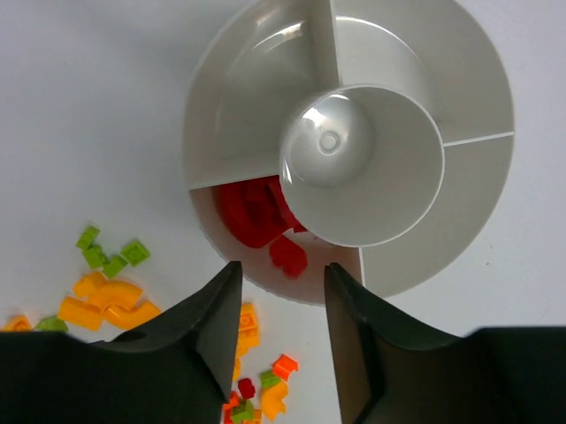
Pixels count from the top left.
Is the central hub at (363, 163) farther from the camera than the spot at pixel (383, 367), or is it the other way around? central hub at (363, 163)
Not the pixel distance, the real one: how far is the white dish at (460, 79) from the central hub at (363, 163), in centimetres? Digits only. 7.4
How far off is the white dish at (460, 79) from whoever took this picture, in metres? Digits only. 0.165
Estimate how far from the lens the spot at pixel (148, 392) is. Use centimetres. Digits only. 5.3
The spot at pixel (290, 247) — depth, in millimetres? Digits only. 214
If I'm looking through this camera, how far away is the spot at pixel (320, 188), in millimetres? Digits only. 200
